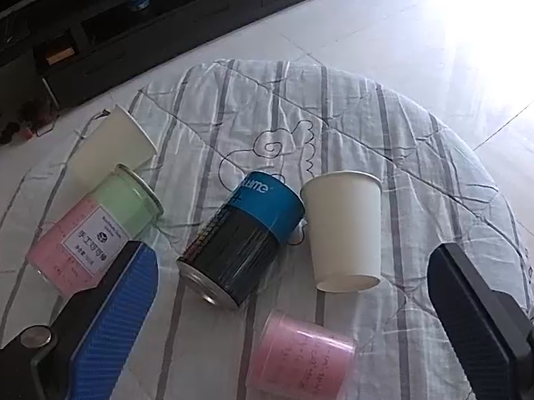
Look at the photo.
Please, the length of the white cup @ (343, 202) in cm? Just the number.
10.1

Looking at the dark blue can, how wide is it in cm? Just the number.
6.1

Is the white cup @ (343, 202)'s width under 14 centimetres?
Yes.

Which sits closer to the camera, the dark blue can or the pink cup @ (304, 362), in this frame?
pink cup

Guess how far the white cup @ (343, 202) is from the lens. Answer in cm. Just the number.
35.4

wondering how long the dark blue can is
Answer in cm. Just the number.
11.7

